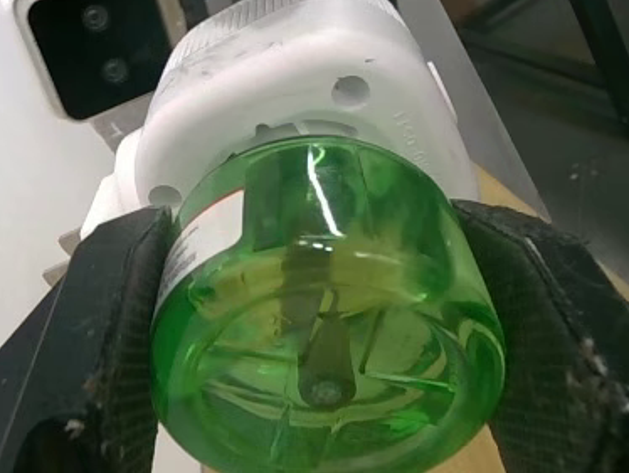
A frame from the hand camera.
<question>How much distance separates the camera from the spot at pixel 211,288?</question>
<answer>About 0.073m.</answer>
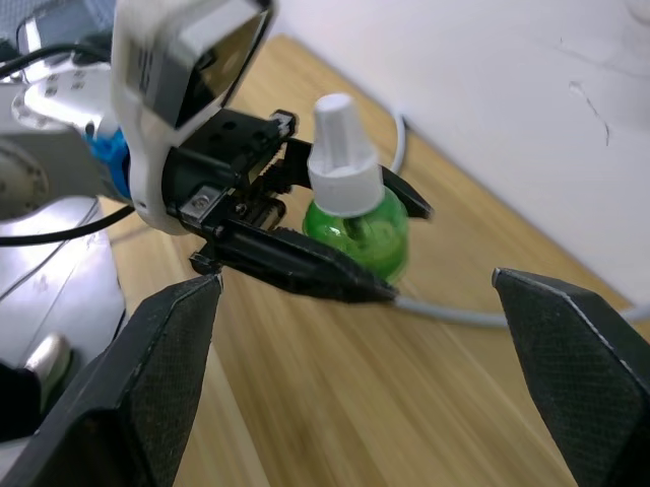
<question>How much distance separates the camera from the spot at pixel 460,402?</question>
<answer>About 0.243m.</answer>
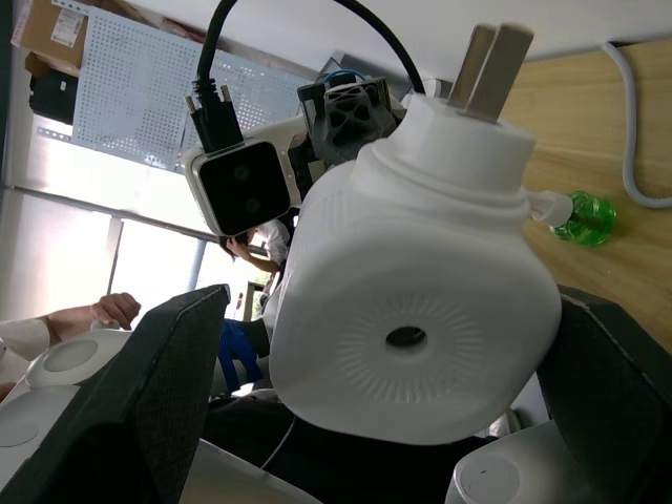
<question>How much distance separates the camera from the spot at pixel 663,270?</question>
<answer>About 0.310m.</answer>
